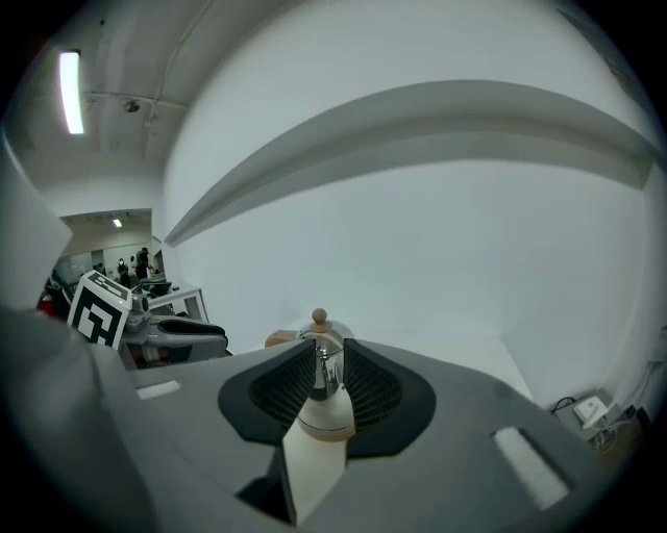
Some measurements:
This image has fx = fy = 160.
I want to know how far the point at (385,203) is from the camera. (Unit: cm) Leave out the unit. 46.7
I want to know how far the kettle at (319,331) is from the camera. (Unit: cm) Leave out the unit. 22.9
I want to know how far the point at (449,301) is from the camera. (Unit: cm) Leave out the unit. 42.3
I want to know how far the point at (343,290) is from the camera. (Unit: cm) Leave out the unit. 59.2
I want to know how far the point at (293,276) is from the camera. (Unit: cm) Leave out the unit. 69.6
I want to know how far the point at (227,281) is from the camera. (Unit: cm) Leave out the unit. 102.1
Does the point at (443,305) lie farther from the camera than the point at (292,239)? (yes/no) No
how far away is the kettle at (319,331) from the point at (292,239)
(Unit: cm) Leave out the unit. 50.6
